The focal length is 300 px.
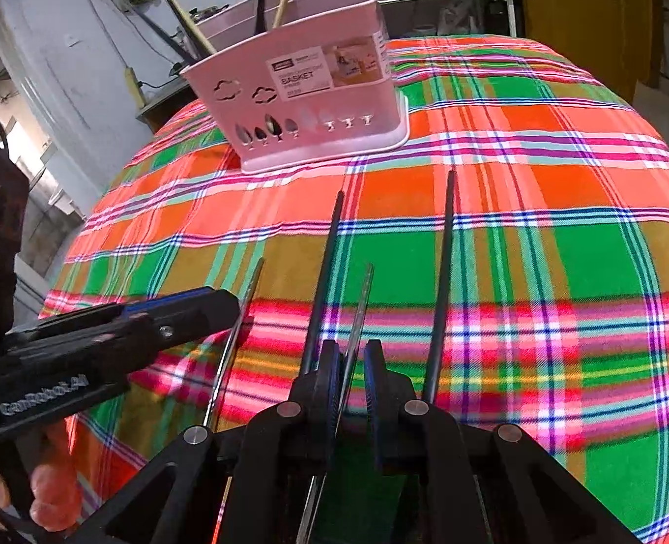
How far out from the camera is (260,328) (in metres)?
0.151

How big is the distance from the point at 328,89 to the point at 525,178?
13.6cm

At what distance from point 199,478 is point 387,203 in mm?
159

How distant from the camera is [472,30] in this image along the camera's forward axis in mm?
1024

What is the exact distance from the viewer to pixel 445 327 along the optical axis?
0.121m

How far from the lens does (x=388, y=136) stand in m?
0.200

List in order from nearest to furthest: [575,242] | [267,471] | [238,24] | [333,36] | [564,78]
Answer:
[267,471] → [575,242] → [333,36] → [238,24] → [564,78]

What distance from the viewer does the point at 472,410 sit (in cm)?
9.8

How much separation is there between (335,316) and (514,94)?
0.782ft

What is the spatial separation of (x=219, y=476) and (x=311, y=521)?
0.057 meters

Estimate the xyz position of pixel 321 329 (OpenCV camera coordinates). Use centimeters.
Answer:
(-0.6, 2.7, 14.0)

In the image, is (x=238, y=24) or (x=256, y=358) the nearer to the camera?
(x=256, y=358)

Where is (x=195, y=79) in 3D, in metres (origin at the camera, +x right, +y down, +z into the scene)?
(-0.102, -0.138, 0.169)

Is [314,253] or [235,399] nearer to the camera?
[235,399]

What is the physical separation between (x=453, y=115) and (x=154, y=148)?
0.444 meters

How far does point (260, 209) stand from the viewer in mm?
206

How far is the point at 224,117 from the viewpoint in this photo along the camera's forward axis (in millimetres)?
202

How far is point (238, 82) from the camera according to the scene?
0.569 feet

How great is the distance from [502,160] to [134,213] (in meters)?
0.358

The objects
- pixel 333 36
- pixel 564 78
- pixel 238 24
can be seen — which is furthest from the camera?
pixel 564 78

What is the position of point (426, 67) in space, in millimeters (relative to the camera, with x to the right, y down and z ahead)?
(92, -211, 249)

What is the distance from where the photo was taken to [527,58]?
0.222 meters
